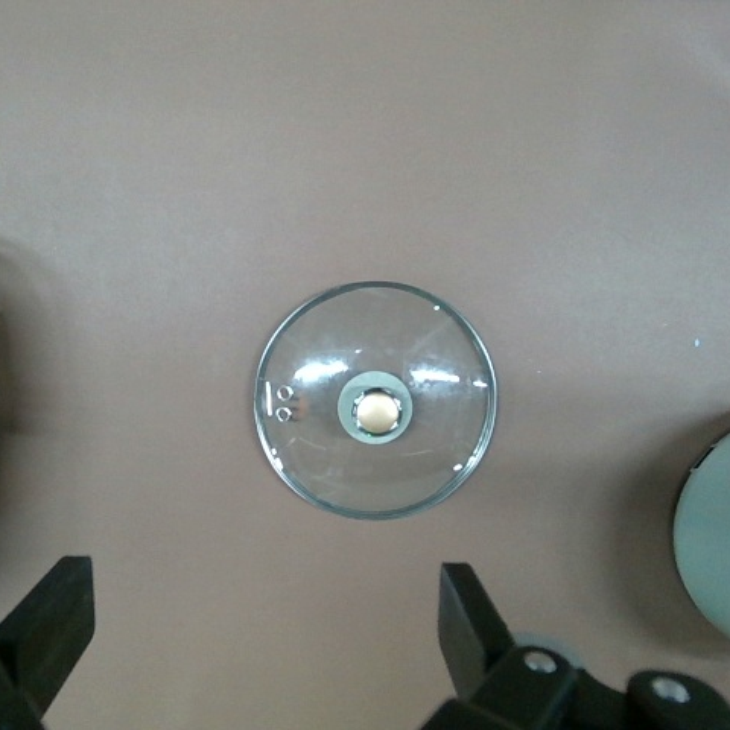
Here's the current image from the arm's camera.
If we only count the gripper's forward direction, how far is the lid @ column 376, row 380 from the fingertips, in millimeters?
401 mm
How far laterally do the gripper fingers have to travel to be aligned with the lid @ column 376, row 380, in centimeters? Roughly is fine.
Right by 8 cm
